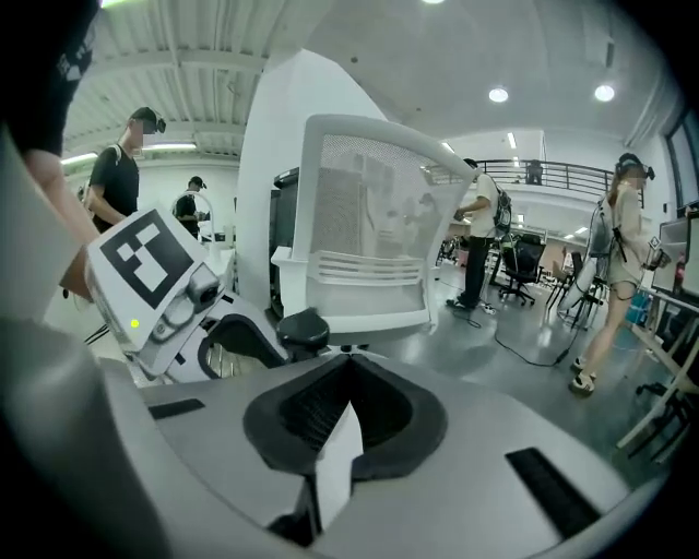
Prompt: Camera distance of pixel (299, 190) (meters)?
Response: 0.329 m

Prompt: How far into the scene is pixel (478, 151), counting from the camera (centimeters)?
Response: 357.2 cm

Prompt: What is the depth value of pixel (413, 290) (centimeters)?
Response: 52.1 cm

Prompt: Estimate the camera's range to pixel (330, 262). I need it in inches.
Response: 16.6 in

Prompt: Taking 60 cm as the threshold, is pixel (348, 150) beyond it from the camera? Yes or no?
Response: no

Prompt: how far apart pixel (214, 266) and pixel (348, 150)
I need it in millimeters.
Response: 707 mm

